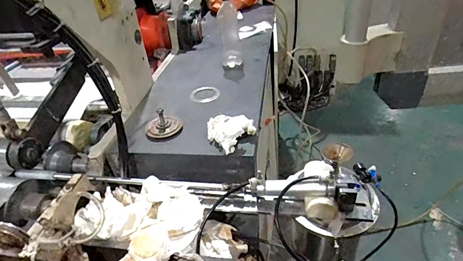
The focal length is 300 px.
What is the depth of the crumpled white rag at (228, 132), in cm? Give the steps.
Edges: (207, 132), (256, 132)
Real size ≈ 12.6 cm
Size in pixels = 256 − 207 = 49 px
Distance from the camera = focal length × real size ÷ size in pixels = 300 × 12.6 ÷ 49 = 77.1 cm
